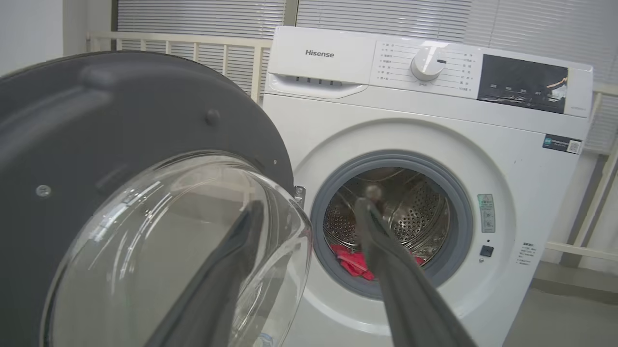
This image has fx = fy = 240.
What distance is the surface at [220, 128] from the camera at in millimetres? Number only.
256

How far is the surface at [134, 155] located from the surface at [390, 93] in millimetres? Number only.
414

Need depth of the surface at [150, 121] from the camera. Use millimetres. Number only.
190

The surface at [134, 155] and the surface at [390, 93]: which is further from the camera?
surface at [390, 93]

What's the camera's distance to the surface at [547, 120] in millimetres? Number only.
398

